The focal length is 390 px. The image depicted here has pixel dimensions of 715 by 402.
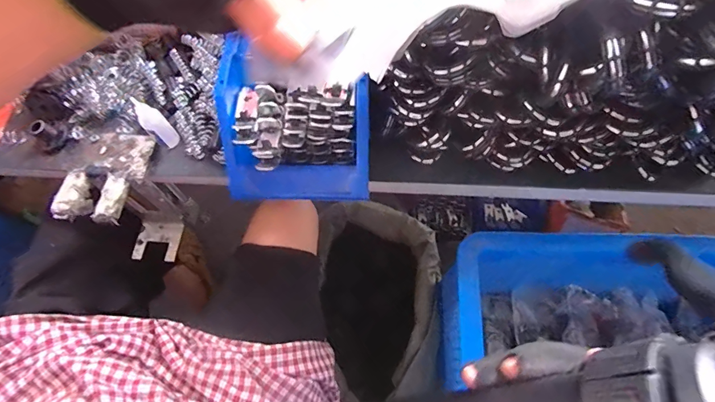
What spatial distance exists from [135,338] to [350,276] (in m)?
0.48

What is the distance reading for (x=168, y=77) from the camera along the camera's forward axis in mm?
499

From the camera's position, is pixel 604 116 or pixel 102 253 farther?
pixel 102 253

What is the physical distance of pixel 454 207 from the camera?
944mm

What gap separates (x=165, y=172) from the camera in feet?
1.56

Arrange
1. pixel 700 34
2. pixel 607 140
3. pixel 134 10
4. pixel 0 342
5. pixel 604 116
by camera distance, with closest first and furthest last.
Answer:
pixel 134 10, pixel 700 34, pixel 604 116, pixel 607 140, pixel 0 342

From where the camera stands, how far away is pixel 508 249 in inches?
19.05

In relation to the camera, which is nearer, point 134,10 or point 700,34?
point 134,10

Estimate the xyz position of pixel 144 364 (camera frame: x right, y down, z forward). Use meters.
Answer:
(-0.264, 0.203, 0.478)

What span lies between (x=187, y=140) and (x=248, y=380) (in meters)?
0.30

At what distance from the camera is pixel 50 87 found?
0.49 m

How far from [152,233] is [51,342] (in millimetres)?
177

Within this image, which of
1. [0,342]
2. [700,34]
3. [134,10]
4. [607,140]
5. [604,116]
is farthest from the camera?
[0,342]

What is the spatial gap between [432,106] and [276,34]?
26.4 cm

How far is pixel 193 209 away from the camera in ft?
2.01

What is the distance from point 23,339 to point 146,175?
0.23 metres

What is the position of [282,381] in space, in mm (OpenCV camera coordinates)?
(-90, 217, 463)

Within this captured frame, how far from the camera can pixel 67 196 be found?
436 mm

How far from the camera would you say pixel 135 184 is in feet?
1.52

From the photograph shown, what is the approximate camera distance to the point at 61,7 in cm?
17.9

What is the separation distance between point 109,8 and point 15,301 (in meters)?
0.48

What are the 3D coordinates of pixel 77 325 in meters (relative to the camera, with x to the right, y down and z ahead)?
(-0.341, 0.152, 0.469)
